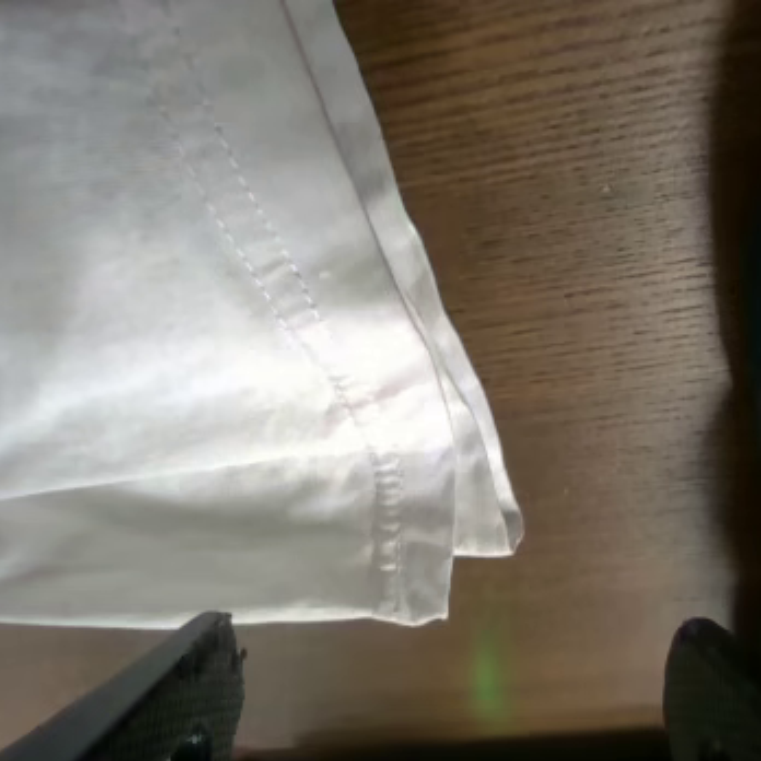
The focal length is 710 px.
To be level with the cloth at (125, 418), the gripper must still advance 2.5in.
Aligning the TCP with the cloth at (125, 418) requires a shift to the left.
